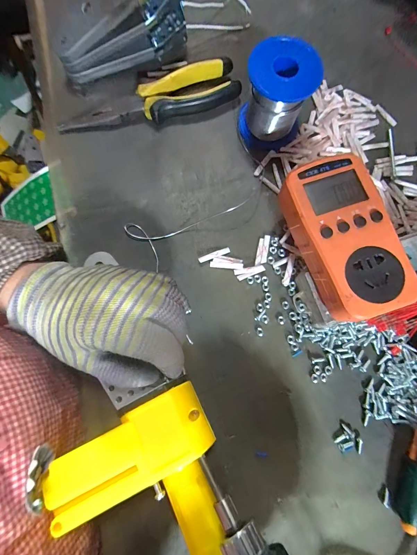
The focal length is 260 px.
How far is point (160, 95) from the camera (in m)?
0.259
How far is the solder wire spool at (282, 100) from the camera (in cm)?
24.5
